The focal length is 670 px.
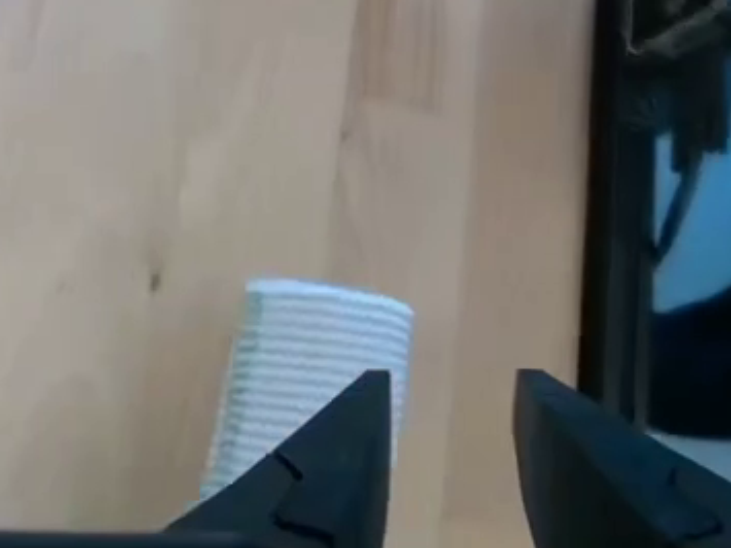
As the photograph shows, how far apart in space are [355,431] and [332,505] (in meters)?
0.018

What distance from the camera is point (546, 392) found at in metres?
0.092

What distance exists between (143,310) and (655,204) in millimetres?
184

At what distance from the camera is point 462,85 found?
0.235 meters

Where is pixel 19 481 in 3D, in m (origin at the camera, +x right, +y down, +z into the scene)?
(-0.090, 0.054, 0.172)

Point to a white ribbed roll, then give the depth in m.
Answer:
[303,371], 0.163 m

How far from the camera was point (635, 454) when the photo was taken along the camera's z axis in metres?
0.072

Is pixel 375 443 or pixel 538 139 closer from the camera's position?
pixel 375 443

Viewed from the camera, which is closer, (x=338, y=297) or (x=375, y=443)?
(x=375, y=443)

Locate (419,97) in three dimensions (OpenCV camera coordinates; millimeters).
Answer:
(18, -60, 228)

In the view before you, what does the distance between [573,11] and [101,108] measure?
0.580 ft

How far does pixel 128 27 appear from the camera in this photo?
200 millimetres

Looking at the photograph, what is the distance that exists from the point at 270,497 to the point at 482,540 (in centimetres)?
16.7

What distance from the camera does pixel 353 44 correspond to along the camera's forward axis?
0.733ft

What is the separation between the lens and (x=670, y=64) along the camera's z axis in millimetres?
237

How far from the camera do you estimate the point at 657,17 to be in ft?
0.776

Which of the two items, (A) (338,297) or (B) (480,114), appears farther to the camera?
(B) (480,114)

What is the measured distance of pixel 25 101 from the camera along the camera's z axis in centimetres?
18.7

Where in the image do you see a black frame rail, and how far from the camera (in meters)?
(624, 217), 0.242 meters
